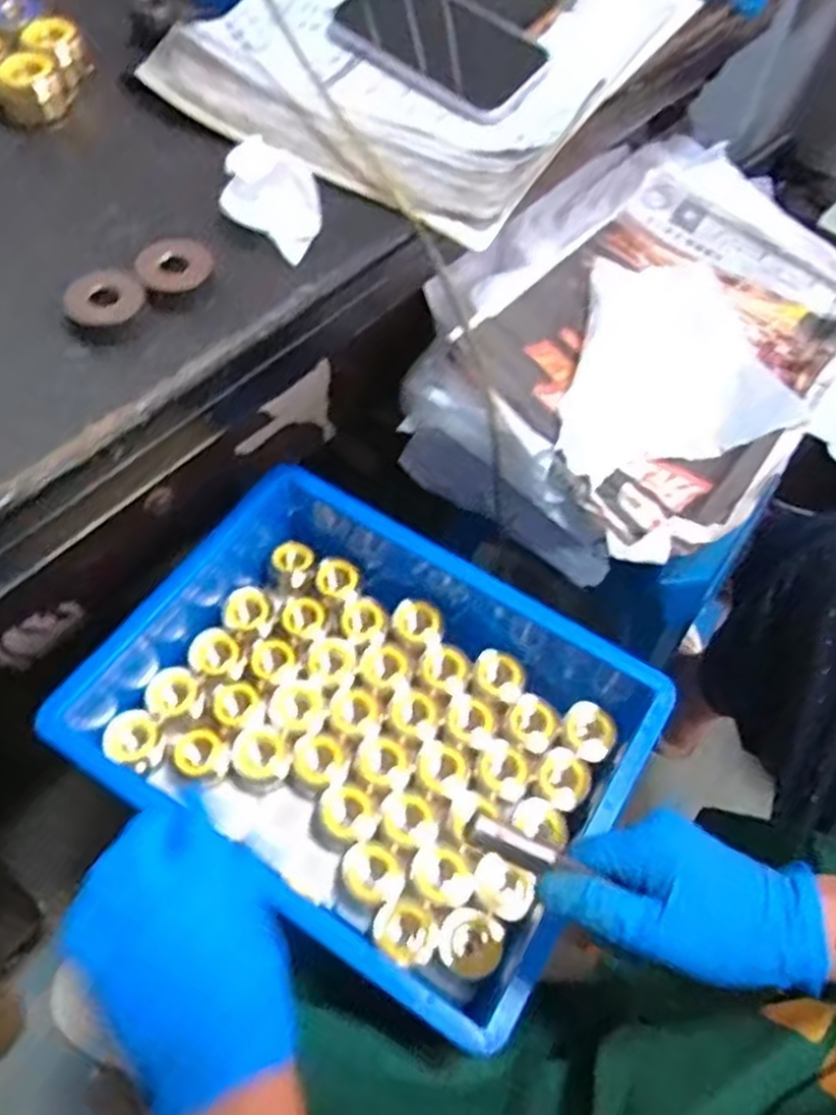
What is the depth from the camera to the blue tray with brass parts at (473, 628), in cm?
55.7
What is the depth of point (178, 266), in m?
0.427
